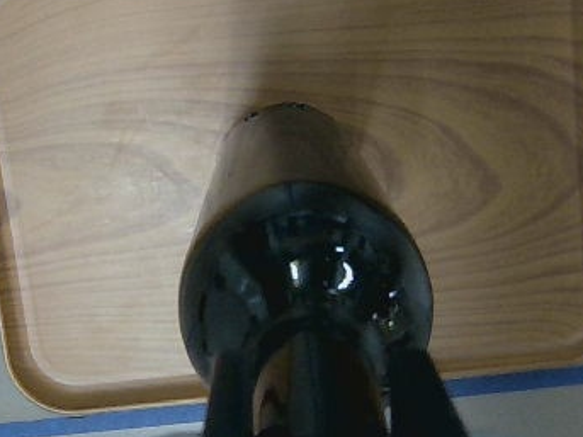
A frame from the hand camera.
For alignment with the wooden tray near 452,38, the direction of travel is right.
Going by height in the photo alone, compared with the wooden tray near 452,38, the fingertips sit lower.
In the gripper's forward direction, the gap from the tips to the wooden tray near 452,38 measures 22.2 centimetres.
